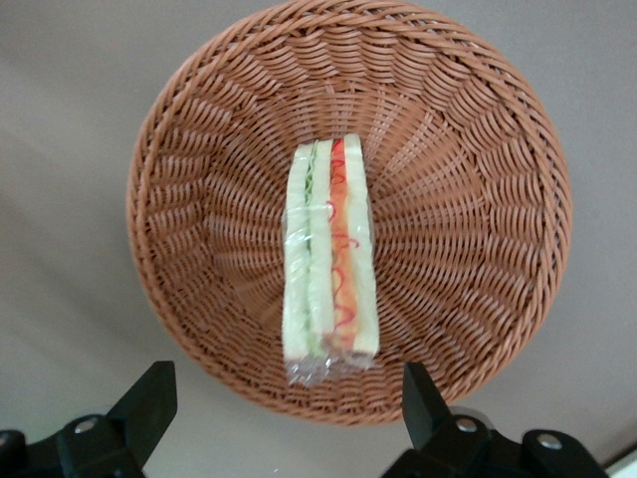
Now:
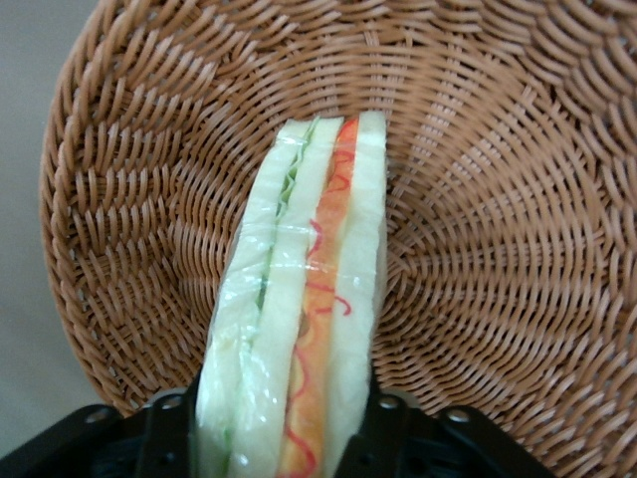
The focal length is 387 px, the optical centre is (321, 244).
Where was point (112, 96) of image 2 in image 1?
[171, 139]
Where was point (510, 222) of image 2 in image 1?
[426, 196]
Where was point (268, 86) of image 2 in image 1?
[266, 122]
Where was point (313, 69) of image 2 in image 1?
[294, 110]
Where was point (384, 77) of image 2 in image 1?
[340, 112]
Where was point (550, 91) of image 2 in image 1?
[441, 114]
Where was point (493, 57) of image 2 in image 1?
[404, 96]
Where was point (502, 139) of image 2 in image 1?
[415, 146]
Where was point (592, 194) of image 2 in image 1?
[473, 175]
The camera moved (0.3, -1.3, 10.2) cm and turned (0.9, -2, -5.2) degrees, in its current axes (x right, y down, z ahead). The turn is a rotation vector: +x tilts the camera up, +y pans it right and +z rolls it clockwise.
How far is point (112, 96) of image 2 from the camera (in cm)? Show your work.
Same point in image 1: (171, 139)
Lens distortion: small
With the camera's turn undone = (171, 139) rotated by (-0.9, 2, 5.2) degrees = (197, 134)
Disparity in x = 197 - 112 = 85 px
Pixels from centre = 197 - 321 = -124 px
Depth = (focal length * move right - pixels from centre * move ahead) / disparity = (387 * 0.3 - (-124) * 10.2) / 85 = (116.1 - (-1264.8)) / 85 = 1380.9 / 85 = 16.2 cm
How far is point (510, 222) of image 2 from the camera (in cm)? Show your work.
Same point in image 1: (426, 196)
Lens distortion: small
With the camera's turn undone = (426, 196) rotated by (-0.9, 2, 5.2) degrees = (444, 212)
Disparity in x = 444 - 510 = -66 px
Pixels from centre = 444 - 321 = 123 px
Depth = (focal length * move right - pixels from centre * move ahead) / disparity = (387 * 0.3 - 123 * 10.2) / (-66) = (116.1 - 1254.6) / (-66) = -1138.5 / (-66) = 17.2 cm
